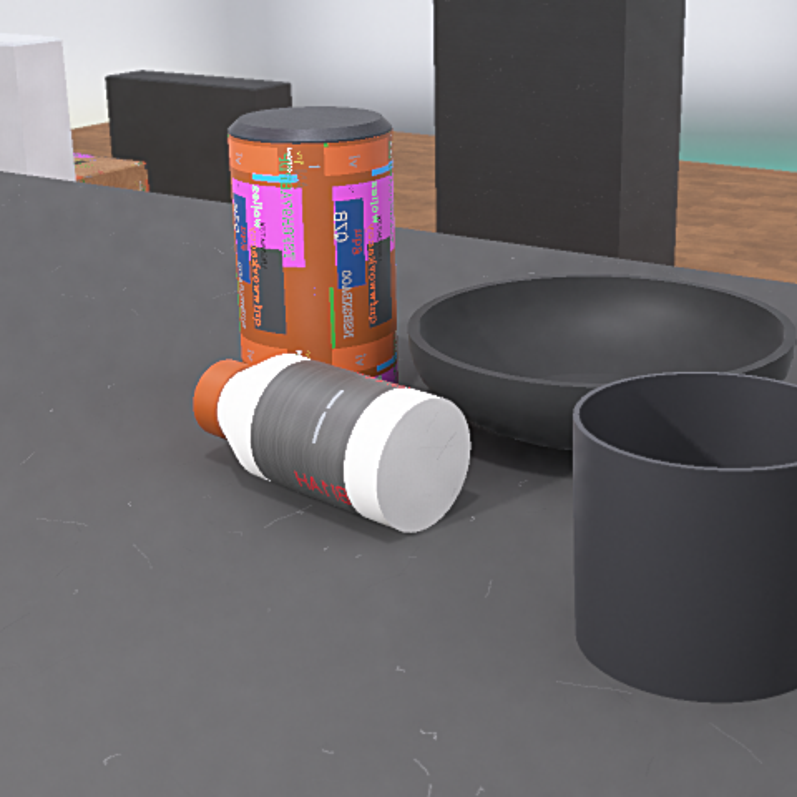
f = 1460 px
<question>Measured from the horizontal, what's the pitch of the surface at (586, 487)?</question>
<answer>89 deg</answer>
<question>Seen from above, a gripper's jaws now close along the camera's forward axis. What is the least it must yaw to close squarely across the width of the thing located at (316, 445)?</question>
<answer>44 deg</answer>
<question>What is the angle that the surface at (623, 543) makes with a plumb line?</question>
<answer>2 deg</answer>
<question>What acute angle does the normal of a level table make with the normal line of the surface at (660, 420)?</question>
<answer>89 deg</answer>
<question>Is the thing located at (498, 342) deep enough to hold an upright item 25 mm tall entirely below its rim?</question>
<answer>yes</answer>
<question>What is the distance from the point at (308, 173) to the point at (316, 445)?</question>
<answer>121 mm</answer>
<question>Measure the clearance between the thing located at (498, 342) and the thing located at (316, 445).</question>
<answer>25 mm</answer>
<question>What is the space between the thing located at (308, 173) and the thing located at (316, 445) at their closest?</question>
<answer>20 mm</answer>
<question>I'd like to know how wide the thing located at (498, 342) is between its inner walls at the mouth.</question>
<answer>147 mm</answer>
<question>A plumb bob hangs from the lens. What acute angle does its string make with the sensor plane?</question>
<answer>20 deg</answer>
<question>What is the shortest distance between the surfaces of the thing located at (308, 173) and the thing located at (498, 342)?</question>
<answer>8 mm</answer>
